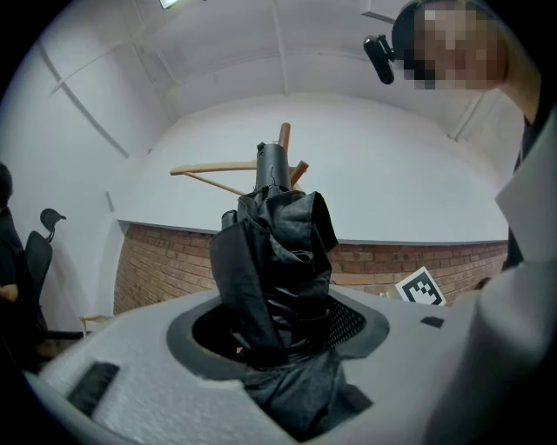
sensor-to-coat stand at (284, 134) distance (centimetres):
35.3
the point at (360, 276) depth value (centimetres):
57.0
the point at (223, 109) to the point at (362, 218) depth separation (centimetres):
67.4
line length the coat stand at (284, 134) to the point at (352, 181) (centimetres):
46.6
